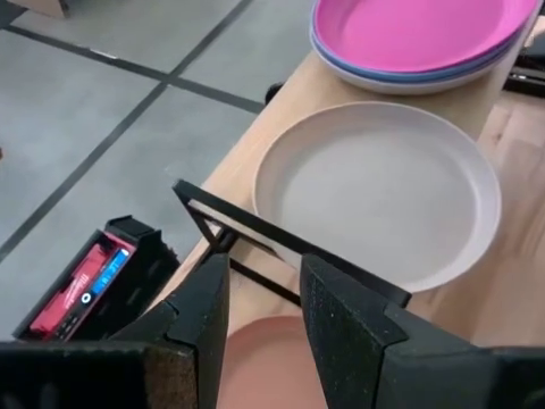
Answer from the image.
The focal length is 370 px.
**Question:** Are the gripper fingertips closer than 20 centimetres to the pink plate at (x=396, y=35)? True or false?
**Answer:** False.

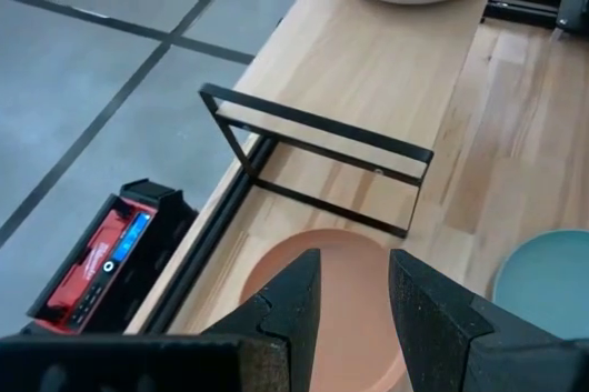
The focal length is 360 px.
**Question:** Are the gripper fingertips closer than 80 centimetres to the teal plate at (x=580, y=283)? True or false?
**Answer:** True.

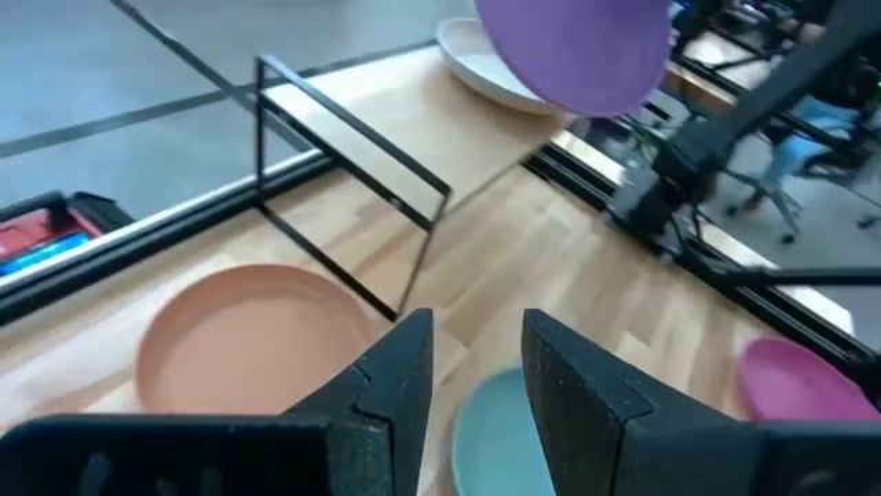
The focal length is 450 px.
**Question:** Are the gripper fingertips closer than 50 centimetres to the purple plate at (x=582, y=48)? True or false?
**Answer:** True.

